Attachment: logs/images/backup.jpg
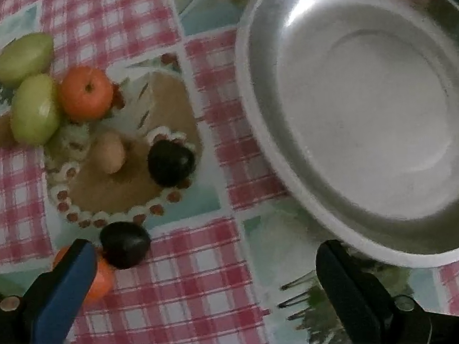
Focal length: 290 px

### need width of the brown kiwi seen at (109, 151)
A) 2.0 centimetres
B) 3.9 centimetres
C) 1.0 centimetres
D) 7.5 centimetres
A) 2.0 centimetres

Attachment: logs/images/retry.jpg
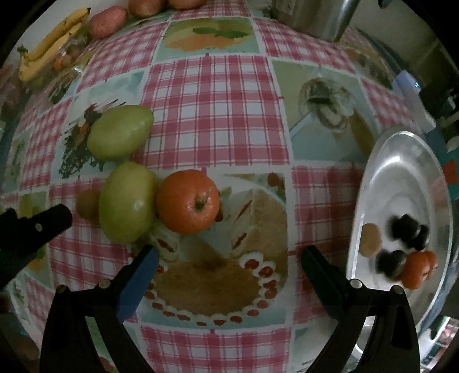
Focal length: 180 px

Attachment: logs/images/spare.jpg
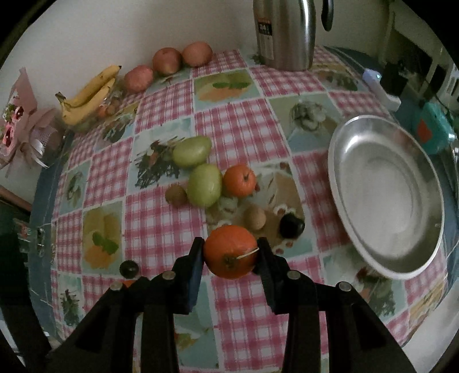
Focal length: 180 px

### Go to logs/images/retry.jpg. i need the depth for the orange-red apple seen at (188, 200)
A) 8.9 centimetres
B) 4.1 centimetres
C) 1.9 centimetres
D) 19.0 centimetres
A) 8.9 centimetres

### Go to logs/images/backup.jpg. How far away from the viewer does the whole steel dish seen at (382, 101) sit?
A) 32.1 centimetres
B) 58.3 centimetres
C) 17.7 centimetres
C) 17.7 centimetres

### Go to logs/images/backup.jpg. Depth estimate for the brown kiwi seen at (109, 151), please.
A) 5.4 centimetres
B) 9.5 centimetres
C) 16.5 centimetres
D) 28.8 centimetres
C) 16.5 centimetres

